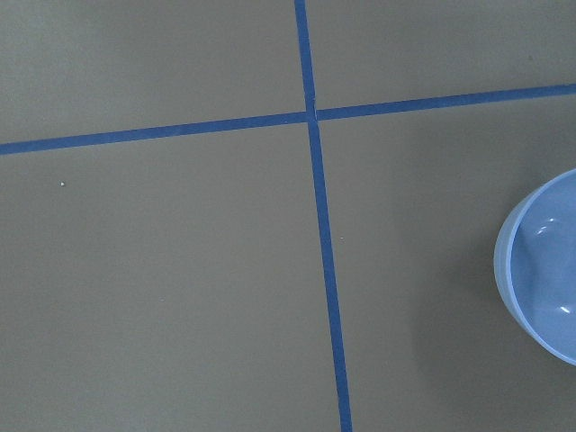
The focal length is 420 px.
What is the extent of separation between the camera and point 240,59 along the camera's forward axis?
1.271 feet

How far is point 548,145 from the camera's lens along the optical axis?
0.380 metres

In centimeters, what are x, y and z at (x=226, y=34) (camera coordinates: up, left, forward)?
(17.1, 5.7, 38.9)

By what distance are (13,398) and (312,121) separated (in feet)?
1.222

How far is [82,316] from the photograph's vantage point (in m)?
0.380

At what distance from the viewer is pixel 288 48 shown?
0.387 m

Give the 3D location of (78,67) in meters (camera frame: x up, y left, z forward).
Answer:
(0.141, 0.196, 0.390)

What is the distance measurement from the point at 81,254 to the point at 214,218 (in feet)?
0.415

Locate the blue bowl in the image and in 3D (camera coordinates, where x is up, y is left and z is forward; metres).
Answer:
(545,269), at (-0.046, -0.230, 0.372)

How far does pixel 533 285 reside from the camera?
372 millimetres

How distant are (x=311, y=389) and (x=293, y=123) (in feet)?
0.791

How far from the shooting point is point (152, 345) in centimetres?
37.8

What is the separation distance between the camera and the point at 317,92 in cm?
38.5

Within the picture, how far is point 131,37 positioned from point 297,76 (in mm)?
159

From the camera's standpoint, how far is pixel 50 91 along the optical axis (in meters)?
0.389
